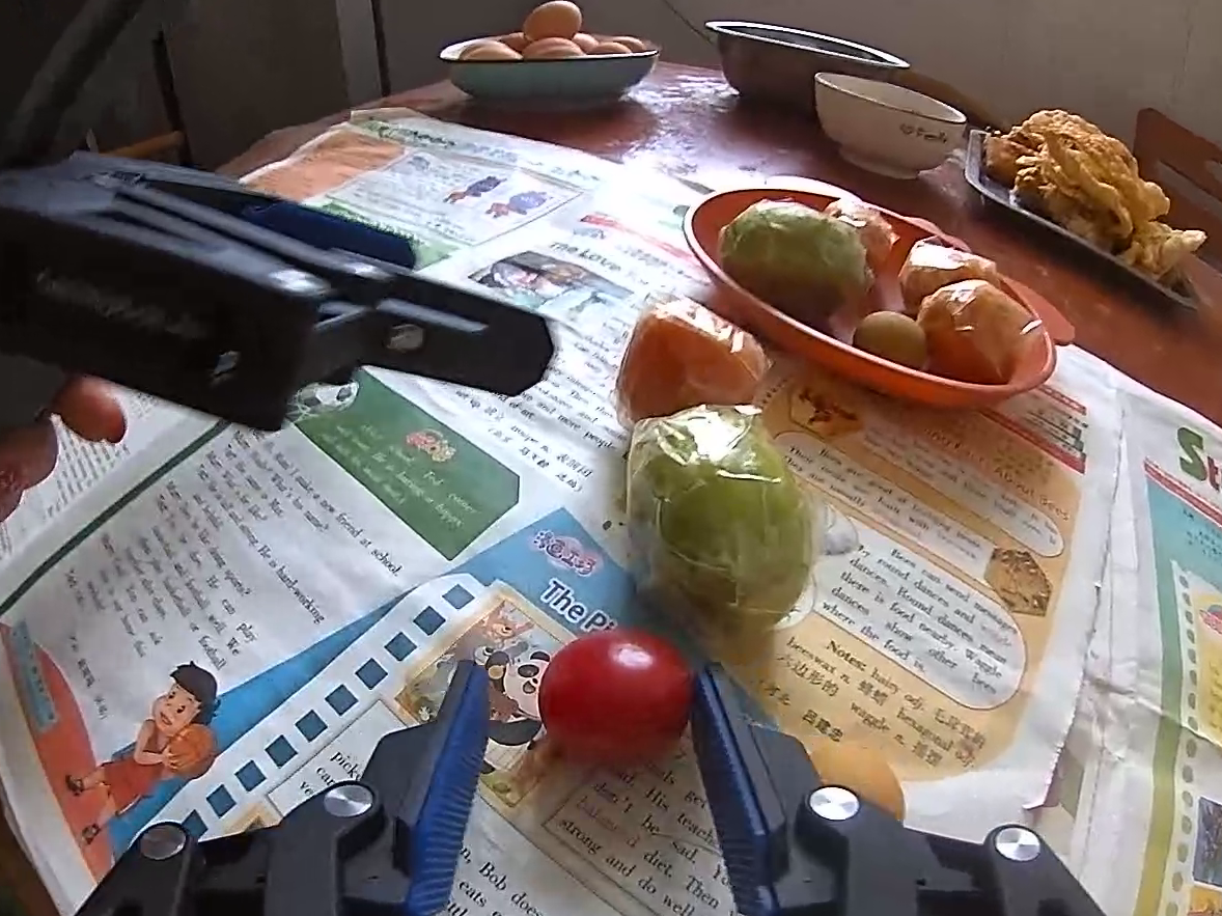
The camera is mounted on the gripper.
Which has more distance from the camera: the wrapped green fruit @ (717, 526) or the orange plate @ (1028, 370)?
I think the orange plate.
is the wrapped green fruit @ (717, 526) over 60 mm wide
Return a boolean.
false
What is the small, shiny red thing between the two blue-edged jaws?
It looks like a small tomato, probably a cherry tomato.
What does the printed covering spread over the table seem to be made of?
It seems to be made of paper, like sheets of newspaper.
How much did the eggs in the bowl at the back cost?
I can't tell what they cost from a photo.
